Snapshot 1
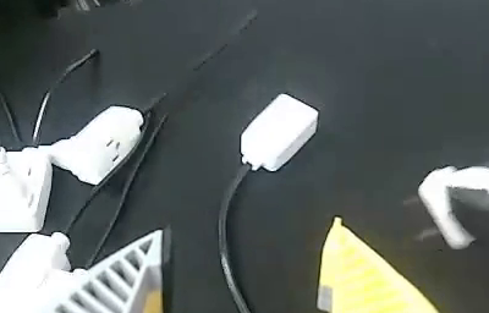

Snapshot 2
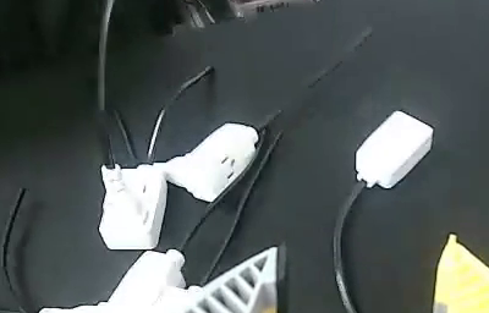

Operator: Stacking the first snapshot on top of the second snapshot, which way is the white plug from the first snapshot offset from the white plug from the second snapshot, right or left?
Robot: Left
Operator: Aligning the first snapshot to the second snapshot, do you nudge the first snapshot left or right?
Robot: Right
